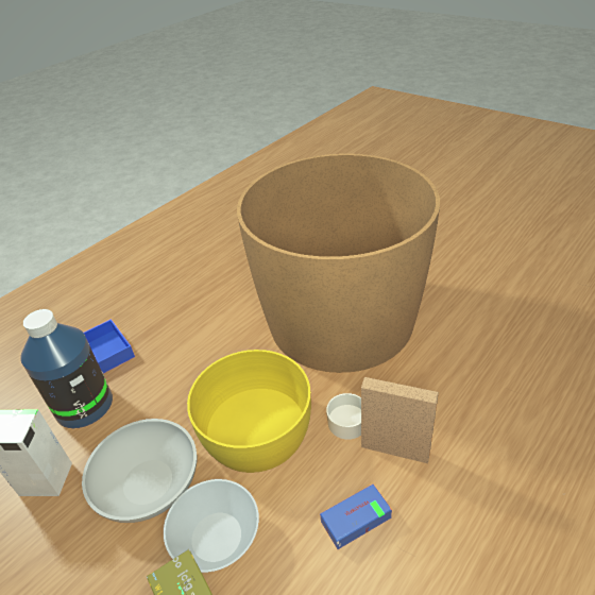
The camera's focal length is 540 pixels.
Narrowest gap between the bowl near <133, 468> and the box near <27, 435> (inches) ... 1.4 inches
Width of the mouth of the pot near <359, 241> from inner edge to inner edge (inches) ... 8.7 inches
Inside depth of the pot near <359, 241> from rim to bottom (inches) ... 7.3 inches
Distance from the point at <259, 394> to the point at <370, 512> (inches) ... 7.8 inches
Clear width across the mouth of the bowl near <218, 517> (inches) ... 3.3 inches
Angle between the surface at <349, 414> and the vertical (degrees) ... 90 degrees
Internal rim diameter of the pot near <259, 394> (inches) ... 5.0 inches
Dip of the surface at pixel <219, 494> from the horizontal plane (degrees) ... 55 degrees
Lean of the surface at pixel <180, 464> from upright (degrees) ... 58 degrees
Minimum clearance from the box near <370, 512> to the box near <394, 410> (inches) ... 1.9 inches
